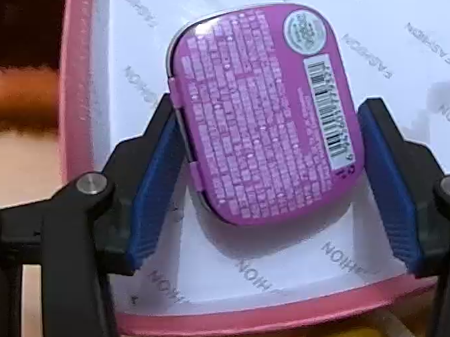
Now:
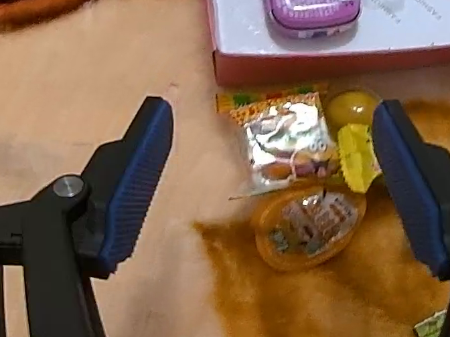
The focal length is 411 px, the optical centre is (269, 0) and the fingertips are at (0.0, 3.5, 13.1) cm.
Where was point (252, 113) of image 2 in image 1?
out of view
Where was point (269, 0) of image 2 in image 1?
[196, 168]
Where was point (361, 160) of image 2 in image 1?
out of view
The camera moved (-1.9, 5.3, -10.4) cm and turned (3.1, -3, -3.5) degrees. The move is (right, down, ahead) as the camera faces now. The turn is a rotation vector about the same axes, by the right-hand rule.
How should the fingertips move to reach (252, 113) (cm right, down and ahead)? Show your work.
Match in image 1: out of view, so can't triangulate
Depth ≈ 16.7 cm
Right of the camera = (x - centre x) * depth / focal length = (252 - 269) * 16.7 / 411 = -0.7 cm
Down from the camera = (y - centre y) * depth / focal length = (113 - 0) * 16.7 / 411 = 4.6 cm
From the fingertips = (right, down, depth) - fingertips = (-0.7, 4.6, 16.7) - (0.0, 3.5, 13.1) = (-0.7, 1.1, 3.6) cm
Between the fingers? no
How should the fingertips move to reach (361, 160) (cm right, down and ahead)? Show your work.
Match in image 1: out of view, so can't triangulate
Depth ≈ 15.2 cm
Right of the camera ≈ 3.7 cm
Down from the camera ≈ 6.4 cm
From the fingertips = (right, down, depth) - fingertips = (3.7, 6.4, 15.2) - (0.0, 3.5, 13.1) = (3.7, 2.9, 2.1) cm
Between the fingers? no
